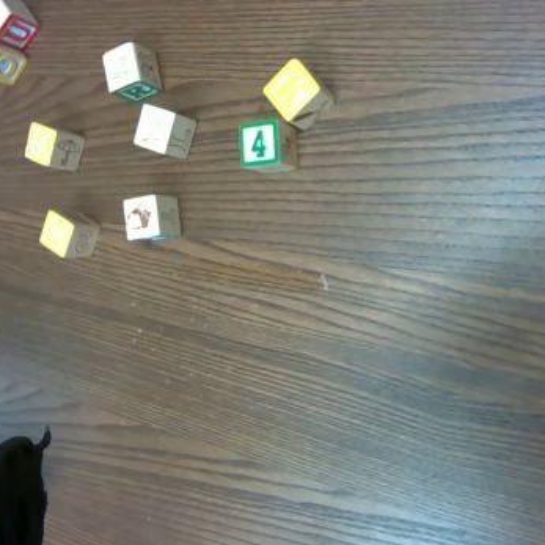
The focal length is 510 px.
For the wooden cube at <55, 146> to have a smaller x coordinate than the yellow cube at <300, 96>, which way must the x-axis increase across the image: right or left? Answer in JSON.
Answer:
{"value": "right"}
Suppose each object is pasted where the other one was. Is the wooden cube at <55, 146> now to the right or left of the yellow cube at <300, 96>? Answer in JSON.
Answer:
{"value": "right"}
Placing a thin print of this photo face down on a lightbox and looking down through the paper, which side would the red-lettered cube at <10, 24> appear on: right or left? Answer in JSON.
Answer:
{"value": "right"}
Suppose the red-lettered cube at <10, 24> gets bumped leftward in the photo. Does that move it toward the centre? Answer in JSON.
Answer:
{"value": "no"}
